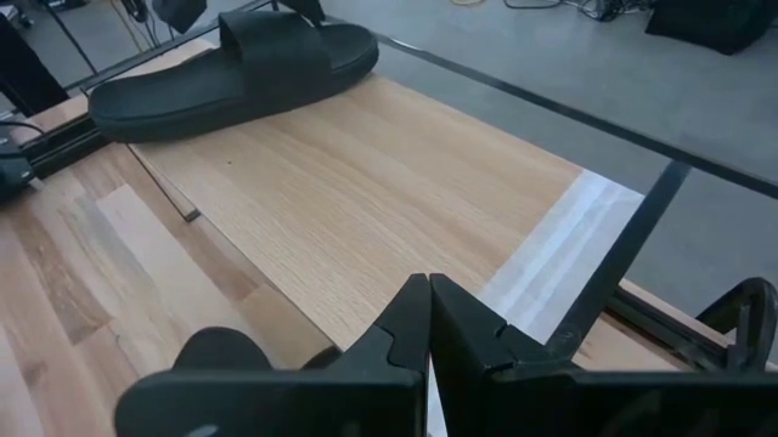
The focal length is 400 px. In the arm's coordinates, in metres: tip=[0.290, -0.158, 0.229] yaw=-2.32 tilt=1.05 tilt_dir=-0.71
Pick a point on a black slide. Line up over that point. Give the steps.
Black slide: at (285, 62)
Where the gripper would land: (427, 393)
Offset right in the picture ≈ -0.098 m
Offset up in the picture ≈ 0.241 m
Picture right, in the arm's axes = (cos(yaw), sin(yaw)) = (cos(-2.32), sin(-2.32)) = (-0.681, -0.732)
Picture up, in the arm's axes = (-sin(yaw), cos(yaw)) = (0.732, -0.681)
Move = offset right × picture right + offset up × picture up = -0.098 × (-0.681, -0.732) + 0.241 × (0.732, -0.681) = (0.243, -0.092) m
New position = tip + move = (0.290, -0.158) + (0.243, -0.092) = (0.533, -0.250) m
Length of the move = √(0.243² + (-0.092)²) = 0.260 m
Lined up already (within 0.02 m)? 0.260 ≥ 0.02, so no
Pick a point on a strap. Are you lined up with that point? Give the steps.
Strap: at (271, 40)
Where the gripper would land: (427, 393)
Offset right in the picture ≈ -0.108 m
Offset up in the picture ≈ 0.252 m
Picture right, in the arm's axes = (cos(yaw), sin(yaw)) = (cos(-2.32), sin(-2.32)) = (-0.681, -0.732)
Picture up, in the arm's axes = (-sin(yaw), cos(yaw)) = (0.732, -0.681)
Move = offset right × picture right + offset up × picture up = -0.108 × (-0.681, -0.732) + 0.252 × (0.732, -0.681) = (0.258, -0.093) m
New position = tip + move = (0.290, -0.158) + (0.258, -0.093) = (0.548, -0.251) m
Length of the move = √(0.258² + (-0.093)²) = 0.274 m
Lined up (within 0.02 m)? 0.274 ≥ 0.02, so no
